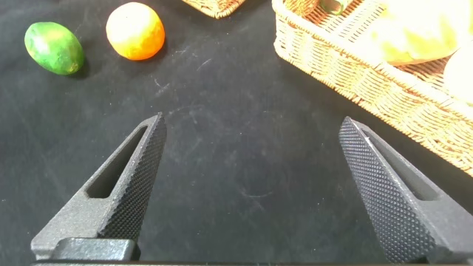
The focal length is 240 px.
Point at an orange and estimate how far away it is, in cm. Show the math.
Pixel: (135, 28)
Endpoints: (111, 45), (159, 18)
Apparent size = sqrt((159 - 111)^2 + (45 - 18)^2) = 55 px
True size: about 7.2 cm
Depth = focal length * true size / apparent size = 240 * 7.2 / 55 = 31.4 cm
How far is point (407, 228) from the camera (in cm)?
7.5
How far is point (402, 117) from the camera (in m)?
0.228
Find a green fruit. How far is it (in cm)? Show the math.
Pixel: (52, 43)
Endpoints: (38, 63), (70, 31)
Apparent size = sqrt((70 - 38)^2 + (63 - 31)^2) = 45 px
True size: about 6.1 cm
Depth = focal length * true size / apparent size = 240 * 6.1 / 45 = 32.5 cm
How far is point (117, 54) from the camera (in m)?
0.357
